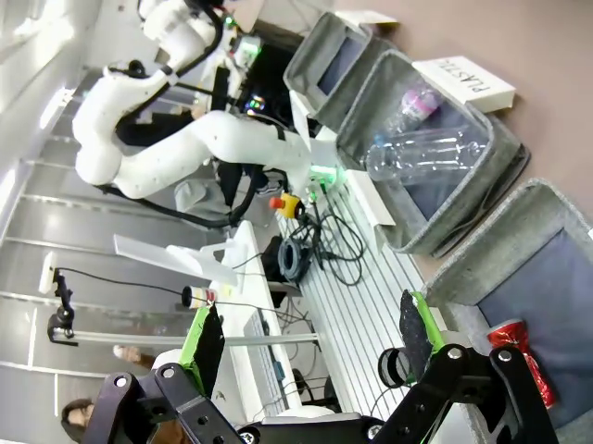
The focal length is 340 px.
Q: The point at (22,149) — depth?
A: 262.7 cm
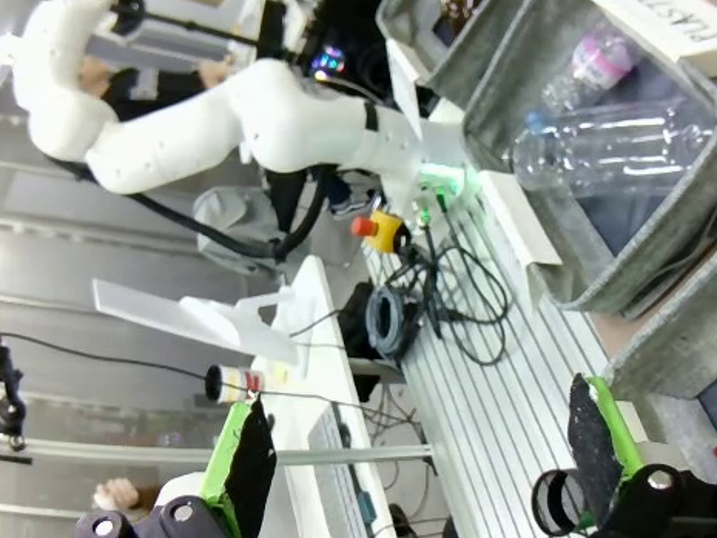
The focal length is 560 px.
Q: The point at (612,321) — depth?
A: 49.7 cm
